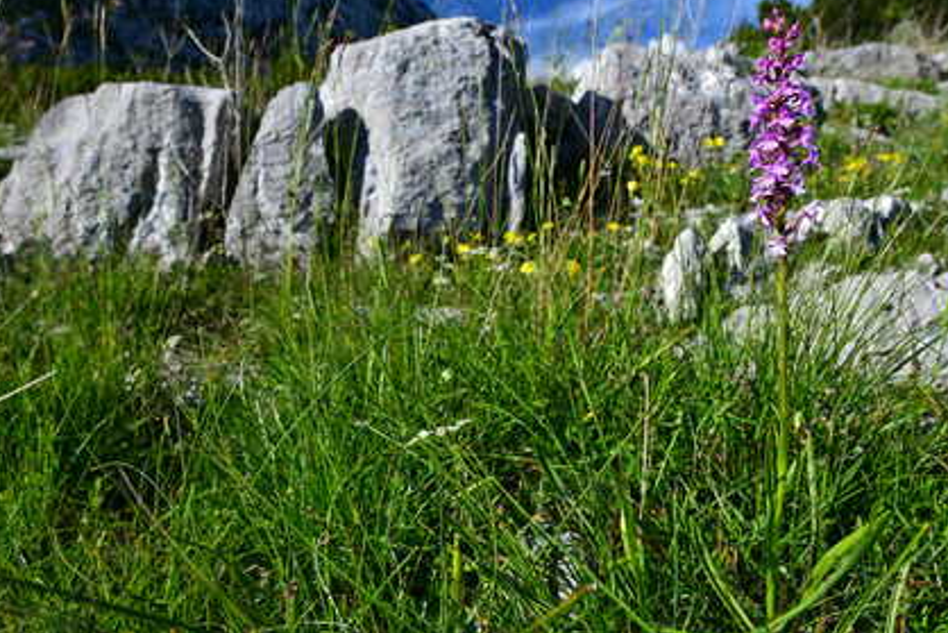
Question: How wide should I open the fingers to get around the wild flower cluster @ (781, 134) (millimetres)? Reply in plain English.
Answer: The wild flower cluster @ (781, 134) has a width of 39 mm.

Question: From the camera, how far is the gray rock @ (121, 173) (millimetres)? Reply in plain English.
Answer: In this image, the depth of the gray rock @ (121, 173) is roughly 1556 mm.

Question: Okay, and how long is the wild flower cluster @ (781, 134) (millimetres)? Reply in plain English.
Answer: The longest visible dimension of the wild flower cluster @ (781, 134) is 163 mm.

